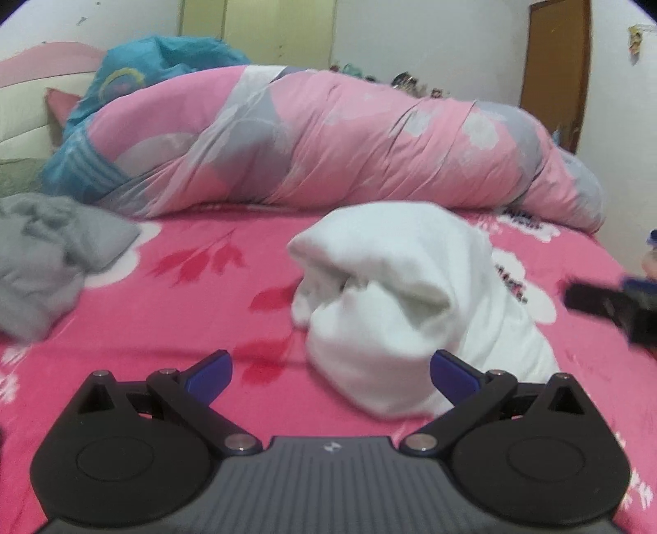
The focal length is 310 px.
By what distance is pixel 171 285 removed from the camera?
340mm

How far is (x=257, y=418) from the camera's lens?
0.706ft

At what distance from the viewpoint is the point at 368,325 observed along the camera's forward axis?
209mm

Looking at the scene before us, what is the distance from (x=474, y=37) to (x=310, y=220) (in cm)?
250.2

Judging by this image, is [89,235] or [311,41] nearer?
[89,235]

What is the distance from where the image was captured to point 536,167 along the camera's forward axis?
602 mm

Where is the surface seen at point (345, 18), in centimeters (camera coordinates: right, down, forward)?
(11.4, -199.8, 168.3)

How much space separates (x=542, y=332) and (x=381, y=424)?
262 mm

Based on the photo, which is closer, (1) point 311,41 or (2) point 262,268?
(2) point 262,268

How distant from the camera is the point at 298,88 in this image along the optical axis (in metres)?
0.454

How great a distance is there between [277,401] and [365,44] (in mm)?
2484

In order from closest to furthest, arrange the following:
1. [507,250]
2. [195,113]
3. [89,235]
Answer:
[89,235] < [195,113] < [507,250]

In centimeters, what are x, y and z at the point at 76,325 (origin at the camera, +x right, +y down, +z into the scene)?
(-28.8, 5.0, 25.6)

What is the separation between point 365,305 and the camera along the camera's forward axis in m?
0.217

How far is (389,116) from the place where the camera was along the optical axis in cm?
48.2

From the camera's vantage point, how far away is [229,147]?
42.5 centimetres

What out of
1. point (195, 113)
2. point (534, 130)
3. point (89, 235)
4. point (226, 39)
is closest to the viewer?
point (89, 235)

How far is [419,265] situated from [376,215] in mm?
92

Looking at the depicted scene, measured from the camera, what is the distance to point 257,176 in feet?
1.545

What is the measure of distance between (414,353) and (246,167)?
0.397 metres

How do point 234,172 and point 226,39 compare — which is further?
point 226,39

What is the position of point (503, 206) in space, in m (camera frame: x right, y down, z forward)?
(0.432, -0.188, 0.664)

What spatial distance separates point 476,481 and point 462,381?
0.070 meters
